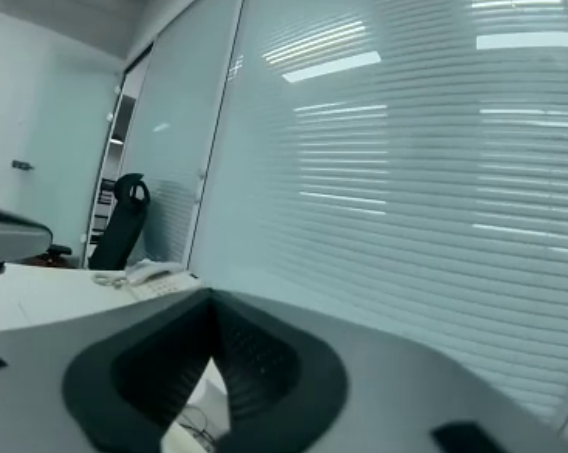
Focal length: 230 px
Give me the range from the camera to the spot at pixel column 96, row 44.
59.7in

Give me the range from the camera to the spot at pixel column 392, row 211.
19.3in

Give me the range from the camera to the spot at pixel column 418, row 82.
17.7in

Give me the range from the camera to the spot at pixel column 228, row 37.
31.9in

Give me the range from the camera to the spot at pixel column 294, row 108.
24.6in

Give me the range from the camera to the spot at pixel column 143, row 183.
38.1in

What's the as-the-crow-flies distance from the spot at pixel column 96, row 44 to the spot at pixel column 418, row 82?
119.6in

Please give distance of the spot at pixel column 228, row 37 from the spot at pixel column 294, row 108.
23.4in

